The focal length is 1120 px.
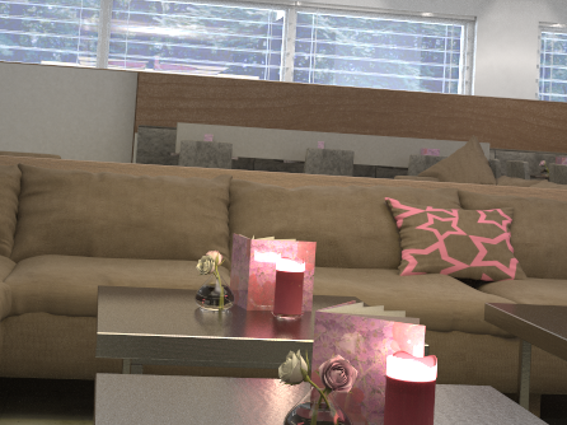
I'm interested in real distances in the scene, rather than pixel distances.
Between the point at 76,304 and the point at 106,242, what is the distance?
51cm

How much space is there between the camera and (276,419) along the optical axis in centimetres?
162

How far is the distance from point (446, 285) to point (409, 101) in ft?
2.85

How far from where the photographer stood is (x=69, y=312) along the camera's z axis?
121 inches

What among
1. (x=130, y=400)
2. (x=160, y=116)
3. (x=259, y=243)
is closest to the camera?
(x=130, y=400)

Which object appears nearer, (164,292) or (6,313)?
(164,292)

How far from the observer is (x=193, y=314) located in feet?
8.13

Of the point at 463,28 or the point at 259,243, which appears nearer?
the point at 259,243

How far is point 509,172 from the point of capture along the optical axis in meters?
4.13

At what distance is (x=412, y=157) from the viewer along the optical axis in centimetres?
407

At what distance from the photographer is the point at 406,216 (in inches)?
145

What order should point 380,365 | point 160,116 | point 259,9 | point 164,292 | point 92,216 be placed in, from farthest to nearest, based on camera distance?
1. point 259,9
2. point 160,116
3. point 92,216
4. point 164,292
5. point 380,365

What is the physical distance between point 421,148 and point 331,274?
0.75m

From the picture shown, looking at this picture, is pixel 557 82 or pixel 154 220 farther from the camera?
pixel 557 82

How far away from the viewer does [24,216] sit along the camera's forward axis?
3.57 metres

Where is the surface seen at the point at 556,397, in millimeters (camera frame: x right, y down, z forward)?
(915, 613, 3894)

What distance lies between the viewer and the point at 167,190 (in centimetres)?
365

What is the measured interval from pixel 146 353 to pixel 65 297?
2.99 feet

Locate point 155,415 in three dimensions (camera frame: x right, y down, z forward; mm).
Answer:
(-176, 275, 1595)

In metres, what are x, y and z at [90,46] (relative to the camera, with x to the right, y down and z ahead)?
(-1.79, -1.53, 10.34)

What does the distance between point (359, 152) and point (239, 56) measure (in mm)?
6681

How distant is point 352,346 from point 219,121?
247 centimetres

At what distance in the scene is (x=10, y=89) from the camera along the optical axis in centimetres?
382
